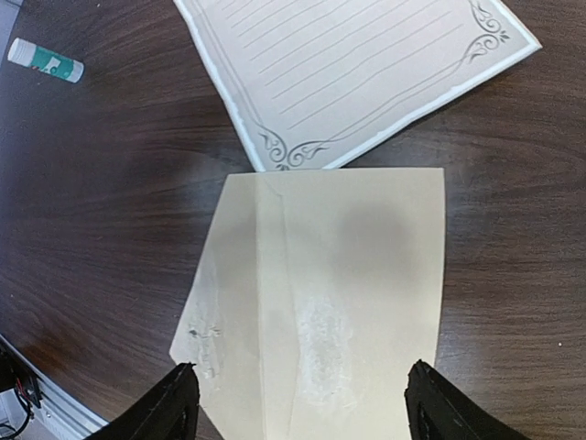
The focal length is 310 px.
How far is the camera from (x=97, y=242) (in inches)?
9.53

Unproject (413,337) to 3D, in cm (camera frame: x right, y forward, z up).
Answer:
(6.7, 16.2, -6.9)

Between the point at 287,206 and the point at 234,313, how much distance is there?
79mm

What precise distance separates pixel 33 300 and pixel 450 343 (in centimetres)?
46.0

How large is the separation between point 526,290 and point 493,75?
4.87 inches

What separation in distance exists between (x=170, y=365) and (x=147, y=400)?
0.18 m

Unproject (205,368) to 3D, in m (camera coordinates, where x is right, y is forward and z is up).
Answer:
(-0.066, 0.199, -0.108)

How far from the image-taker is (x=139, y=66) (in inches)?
8.98

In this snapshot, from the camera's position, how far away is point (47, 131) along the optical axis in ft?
0.92

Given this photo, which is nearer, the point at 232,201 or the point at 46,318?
the point at 232,201

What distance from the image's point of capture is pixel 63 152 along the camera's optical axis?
0.27m

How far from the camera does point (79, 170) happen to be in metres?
0.25

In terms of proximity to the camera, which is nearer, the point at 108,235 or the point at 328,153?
the point at 328,153

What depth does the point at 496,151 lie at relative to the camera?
14.7 centimetres

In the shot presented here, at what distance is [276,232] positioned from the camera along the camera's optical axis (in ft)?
0.62

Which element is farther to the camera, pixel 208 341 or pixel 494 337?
pixel 208 341

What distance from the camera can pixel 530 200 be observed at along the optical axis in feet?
0.46
